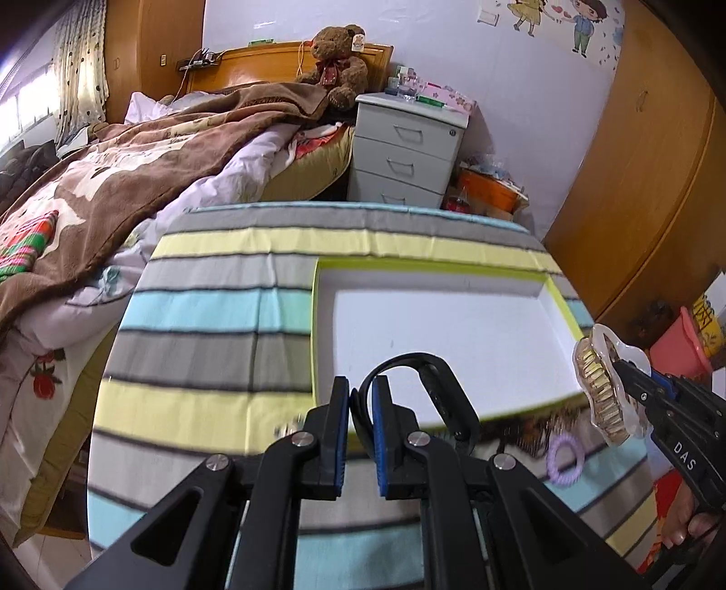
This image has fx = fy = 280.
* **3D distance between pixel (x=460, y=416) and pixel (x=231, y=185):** 595 mm
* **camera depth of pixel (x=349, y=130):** 918 mm
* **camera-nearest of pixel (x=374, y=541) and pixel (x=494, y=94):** pixel (x=374, y=541)
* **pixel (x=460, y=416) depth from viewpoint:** 117 mm
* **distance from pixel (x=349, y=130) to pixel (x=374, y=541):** 1159 mm
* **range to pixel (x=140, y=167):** 540 mm
